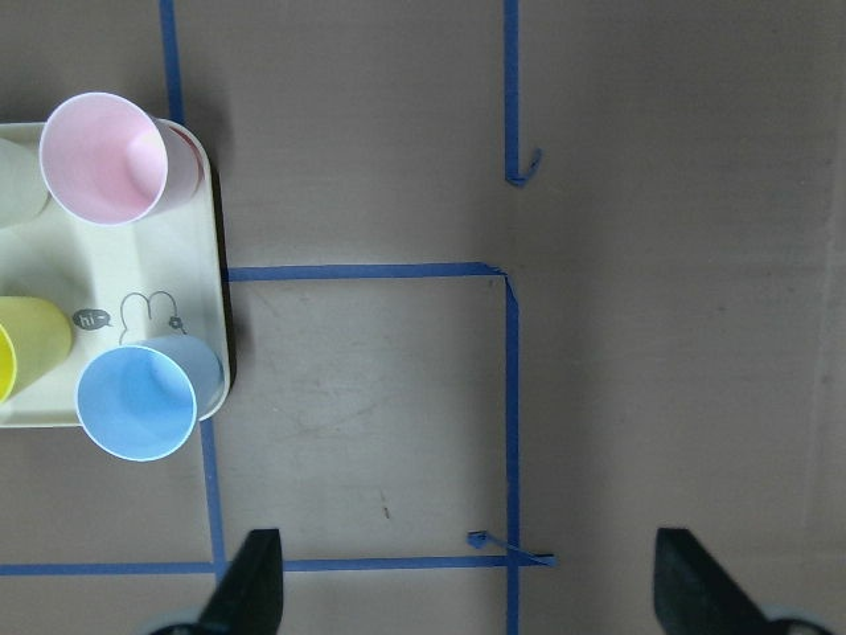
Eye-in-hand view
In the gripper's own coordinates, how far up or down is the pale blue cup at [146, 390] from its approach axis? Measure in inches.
1.1 inches down
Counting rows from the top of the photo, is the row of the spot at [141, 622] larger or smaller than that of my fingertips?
Larger
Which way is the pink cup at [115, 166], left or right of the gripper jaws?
Left
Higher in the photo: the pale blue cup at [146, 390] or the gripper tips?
The pale blue cup at [146, 390]
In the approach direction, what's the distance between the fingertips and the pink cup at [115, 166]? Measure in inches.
11.4 inches
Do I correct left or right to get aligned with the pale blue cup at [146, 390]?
Left
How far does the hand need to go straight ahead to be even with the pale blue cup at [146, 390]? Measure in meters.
0.293 meters
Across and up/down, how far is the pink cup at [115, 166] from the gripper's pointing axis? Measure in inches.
9.3 inches left, 5.3 inches up
